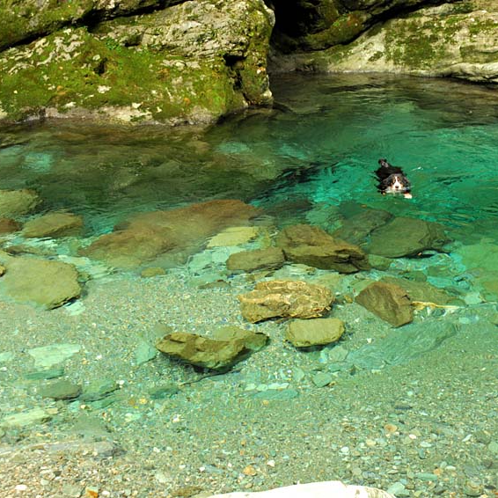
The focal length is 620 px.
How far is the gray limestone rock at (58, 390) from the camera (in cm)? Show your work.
Endpoints: (40, 390), (82, 390)
Physical span ≈ 33.5 cm
Span in the image = 82 - 40 = 42 px
Depth = focal length × physical span / span in the image = 620 × 33.5 / 42 = 494.5 cm
